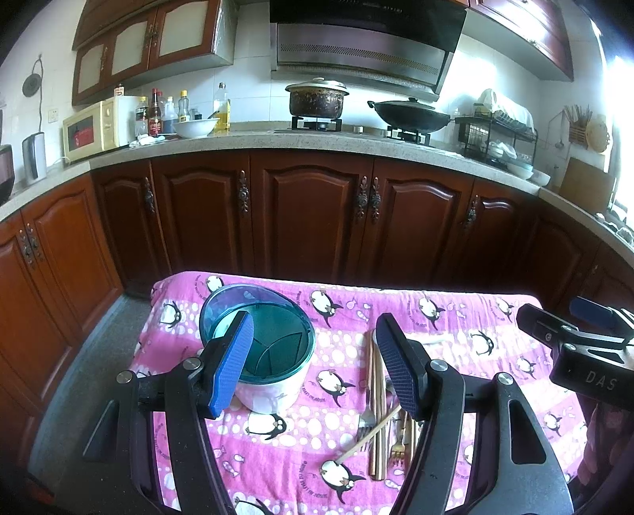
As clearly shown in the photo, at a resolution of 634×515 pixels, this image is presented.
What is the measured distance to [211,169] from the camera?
738 mm

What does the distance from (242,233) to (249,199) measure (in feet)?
0.45

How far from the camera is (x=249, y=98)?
1064mm

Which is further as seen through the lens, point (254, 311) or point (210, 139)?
point (210, 139)

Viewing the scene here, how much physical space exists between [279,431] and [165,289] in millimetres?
340

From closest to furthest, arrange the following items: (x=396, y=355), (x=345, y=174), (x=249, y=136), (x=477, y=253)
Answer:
(x=396, y=355) → (x=249, y=136) → (x=345, y=174) → (x=477, y=253)

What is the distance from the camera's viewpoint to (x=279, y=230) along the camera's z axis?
86.1 cm

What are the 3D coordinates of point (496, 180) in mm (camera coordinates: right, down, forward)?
(691, -298, 697)

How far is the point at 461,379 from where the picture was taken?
0.07 m

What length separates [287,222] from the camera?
0.84m

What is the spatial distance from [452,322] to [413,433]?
224 mm

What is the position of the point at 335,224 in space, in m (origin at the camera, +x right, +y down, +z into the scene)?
(0.078, -0.123, 0.841)

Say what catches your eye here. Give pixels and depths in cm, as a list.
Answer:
- utensil holder (270, 357): 24.8 cm

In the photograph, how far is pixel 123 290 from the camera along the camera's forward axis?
1.04 m

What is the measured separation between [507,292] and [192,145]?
1.54 metres

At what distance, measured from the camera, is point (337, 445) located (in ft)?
0.77

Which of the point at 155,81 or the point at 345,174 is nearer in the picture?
the point at 345,174

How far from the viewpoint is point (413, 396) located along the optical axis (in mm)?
70
